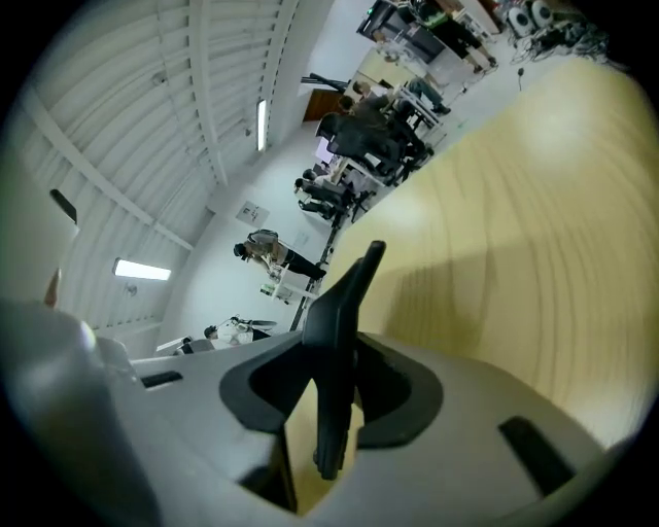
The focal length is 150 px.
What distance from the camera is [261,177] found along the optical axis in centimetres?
340.4

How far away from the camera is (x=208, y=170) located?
7.457 feet

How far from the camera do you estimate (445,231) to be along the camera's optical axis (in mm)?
150

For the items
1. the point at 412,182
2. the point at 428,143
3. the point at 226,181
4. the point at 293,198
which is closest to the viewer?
the point at 412,182

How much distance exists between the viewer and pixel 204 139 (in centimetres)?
169.4

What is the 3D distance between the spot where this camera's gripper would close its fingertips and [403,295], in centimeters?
11.3

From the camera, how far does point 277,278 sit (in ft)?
7.666

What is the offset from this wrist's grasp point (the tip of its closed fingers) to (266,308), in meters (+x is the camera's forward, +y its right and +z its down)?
(2.966, -1.346, 0.955)

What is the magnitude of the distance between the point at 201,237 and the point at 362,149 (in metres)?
3.510

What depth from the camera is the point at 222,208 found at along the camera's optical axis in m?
2.976

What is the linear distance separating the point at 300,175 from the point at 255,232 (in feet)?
7.598

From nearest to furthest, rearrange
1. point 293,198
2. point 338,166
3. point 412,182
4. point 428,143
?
point 412,182
point 428,143
point 338,166
point 293,198

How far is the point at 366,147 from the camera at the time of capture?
1254 millimetres

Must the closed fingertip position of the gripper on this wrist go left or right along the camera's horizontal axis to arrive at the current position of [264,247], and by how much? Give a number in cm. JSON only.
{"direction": "left", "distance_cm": 103.0}

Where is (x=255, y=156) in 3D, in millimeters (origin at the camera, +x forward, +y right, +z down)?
(3466, -1978, -2747)

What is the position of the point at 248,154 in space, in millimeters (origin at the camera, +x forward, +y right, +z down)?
(3293, -2102, -2715)

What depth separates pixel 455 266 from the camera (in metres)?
0.124

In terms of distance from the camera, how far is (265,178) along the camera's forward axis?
3.436 m

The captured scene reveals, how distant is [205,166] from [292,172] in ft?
7.048

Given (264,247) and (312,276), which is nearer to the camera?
(264,247)

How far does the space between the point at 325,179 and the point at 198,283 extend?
3205 millimetres

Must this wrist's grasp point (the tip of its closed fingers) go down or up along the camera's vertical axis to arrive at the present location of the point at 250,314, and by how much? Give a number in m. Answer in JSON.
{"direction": "down", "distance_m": 1.069}

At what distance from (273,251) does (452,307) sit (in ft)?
8.107

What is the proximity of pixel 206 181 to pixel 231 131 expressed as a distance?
43.07 inches

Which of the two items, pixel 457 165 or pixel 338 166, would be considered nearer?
pixel 457 165

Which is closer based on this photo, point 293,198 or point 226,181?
point 226,181

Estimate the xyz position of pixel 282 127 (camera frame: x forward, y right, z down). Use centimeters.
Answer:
(349.5, -134.4, -374.9)
